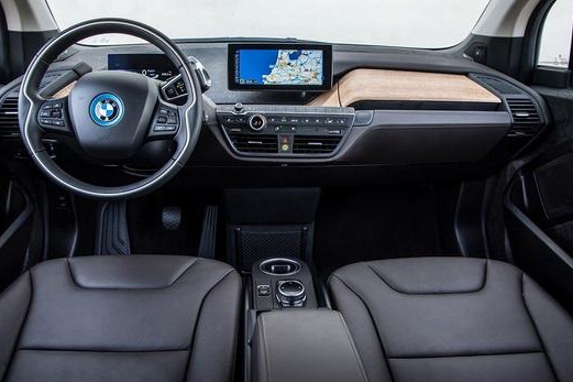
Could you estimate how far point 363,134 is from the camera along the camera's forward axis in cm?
172

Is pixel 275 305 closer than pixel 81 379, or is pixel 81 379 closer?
pixel 81 379

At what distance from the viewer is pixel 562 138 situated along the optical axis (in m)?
1.78

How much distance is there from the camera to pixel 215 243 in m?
2.15

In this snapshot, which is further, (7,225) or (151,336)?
(7,225)

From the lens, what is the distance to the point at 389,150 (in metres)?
1.79

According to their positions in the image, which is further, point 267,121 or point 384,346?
point 267,121

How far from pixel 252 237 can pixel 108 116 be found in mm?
849

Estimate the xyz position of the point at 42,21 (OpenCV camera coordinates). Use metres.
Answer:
(-0.94, -0.65, 1.91)

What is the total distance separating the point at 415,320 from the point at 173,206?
1.24 m

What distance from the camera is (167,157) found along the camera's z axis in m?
1.50

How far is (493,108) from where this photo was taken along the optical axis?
5.99 feet

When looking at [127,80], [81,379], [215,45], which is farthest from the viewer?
[215,45]

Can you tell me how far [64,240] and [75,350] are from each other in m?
1.06

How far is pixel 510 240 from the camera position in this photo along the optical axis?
6.43 feet

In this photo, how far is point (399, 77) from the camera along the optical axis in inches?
76.0

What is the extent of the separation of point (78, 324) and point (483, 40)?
187 cm

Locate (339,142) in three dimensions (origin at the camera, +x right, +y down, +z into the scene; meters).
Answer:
(0.18, -0.16, 1.71)

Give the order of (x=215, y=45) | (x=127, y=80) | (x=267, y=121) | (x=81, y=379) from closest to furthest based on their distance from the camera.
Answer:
(x=81, y=379) < (x=127, y=80) < (x=267, y=121) < (x=215, y=45)

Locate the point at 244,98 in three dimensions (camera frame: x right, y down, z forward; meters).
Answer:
(-0.16, -0.34, 1.86)

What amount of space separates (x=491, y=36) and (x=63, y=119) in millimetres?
1684

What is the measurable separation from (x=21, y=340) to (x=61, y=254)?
0.98 meters

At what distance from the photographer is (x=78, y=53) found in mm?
2036
